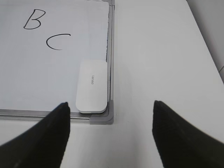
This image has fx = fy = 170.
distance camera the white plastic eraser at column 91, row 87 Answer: ~37.2 cm
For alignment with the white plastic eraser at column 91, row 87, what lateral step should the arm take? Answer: Left by 3.8 cm
